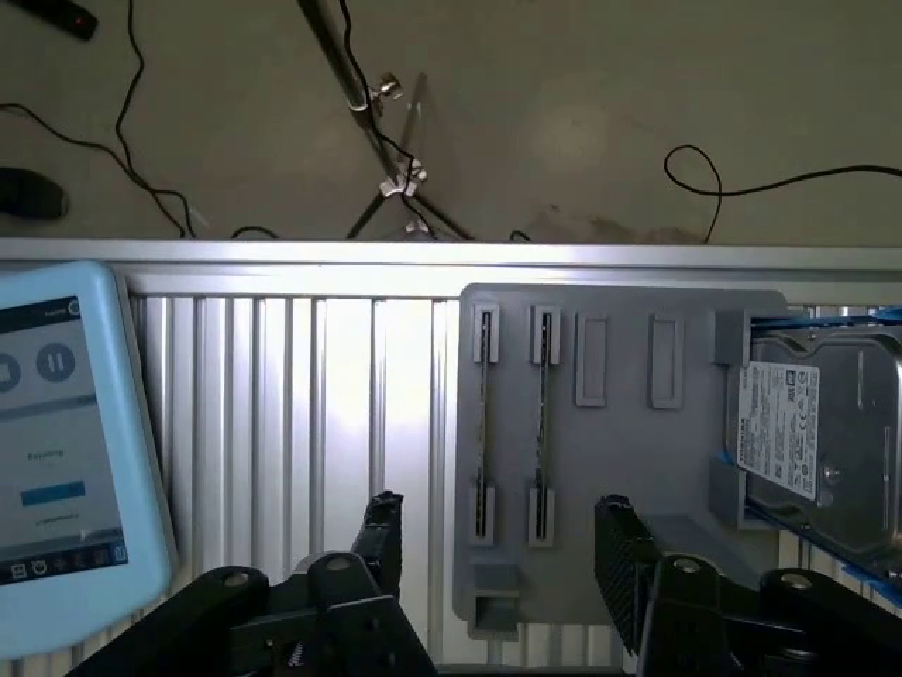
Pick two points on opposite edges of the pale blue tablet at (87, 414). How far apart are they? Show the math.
Real size ≈ 22.3 cm
Edges: (87, 263), (87, 636)
Apparent size = 636 − 263 = 373 px
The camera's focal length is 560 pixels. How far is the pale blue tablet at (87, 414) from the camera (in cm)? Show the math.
Distance = focal length × real size / apparent size = 560 × 22.3 / 373 = 33.5 cm
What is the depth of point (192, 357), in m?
0.36
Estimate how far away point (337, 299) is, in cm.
36.5
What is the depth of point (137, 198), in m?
1.23
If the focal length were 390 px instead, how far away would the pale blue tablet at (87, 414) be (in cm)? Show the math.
Distance = focal length × real size / apparent size = 390 × 22.3 / 373 = 23.3 cm
